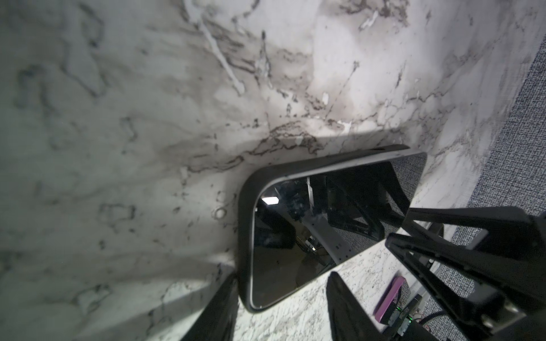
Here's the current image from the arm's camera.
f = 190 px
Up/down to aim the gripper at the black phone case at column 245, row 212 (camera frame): up
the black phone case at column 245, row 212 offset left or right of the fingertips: 14 mm left
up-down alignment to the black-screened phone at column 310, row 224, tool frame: 21 mm up
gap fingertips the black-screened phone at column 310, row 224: 32 mm
